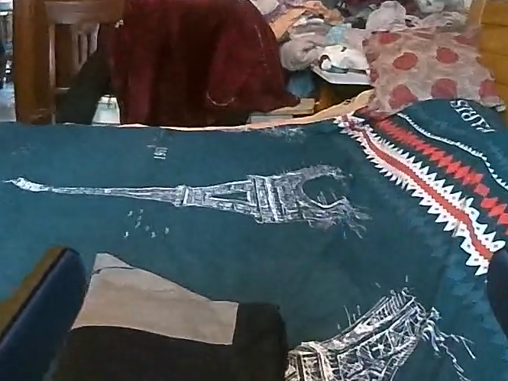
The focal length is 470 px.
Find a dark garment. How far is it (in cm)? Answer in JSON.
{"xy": [188, 59], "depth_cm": 177.9}
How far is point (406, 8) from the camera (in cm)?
185.5
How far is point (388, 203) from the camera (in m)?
0.95
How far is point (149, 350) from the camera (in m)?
0.50
